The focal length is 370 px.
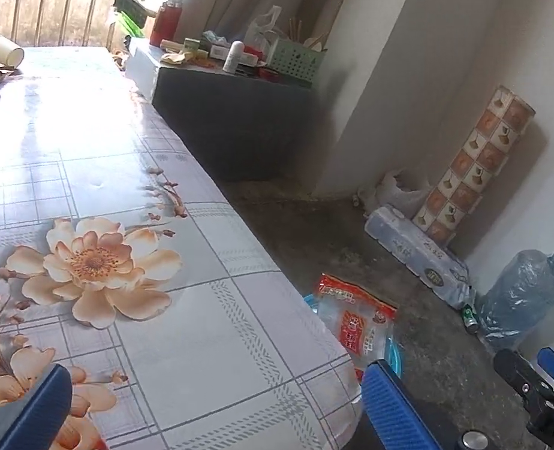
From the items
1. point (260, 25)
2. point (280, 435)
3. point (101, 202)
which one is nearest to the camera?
point (280, 435)

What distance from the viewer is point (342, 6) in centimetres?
124.5

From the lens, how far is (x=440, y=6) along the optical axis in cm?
110.1

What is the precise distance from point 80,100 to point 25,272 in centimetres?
33.5

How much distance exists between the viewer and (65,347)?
18.8cm

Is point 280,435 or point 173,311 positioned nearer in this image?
point 280,435

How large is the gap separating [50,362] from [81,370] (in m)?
0.020

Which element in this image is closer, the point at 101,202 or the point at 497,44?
the point at 101,202

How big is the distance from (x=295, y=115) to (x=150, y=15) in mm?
821

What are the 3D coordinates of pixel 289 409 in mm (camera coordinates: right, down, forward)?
(11, 117, 216)

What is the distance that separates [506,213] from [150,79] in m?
1.469

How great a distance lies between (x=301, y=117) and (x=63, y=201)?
1.114 meters

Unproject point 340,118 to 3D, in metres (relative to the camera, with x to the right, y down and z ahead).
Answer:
(0.246, -0.400, 1.335)

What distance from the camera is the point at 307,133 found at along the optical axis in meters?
1.465

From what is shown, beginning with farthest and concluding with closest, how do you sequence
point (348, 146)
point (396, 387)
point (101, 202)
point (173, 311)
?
point (348, 146)
point (101, 202)
point (173, 311)
point (396, 387)

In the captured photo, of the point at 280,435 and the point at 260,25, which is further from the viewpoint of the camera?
the point at 260,25

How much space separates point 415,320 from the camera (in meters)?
1.165

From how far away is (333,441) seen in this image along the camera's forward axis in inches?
8.27

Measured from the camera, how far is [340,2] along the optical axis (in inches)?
49.00

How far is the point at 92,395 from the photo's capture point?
17.2 cm

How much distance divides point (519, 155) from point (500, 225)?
0.317 metres

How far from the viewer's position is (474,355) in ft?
3.837

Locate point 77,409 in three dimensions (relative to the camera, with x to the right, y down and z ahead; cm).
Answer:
(-10.7, 10.0, 16.1)
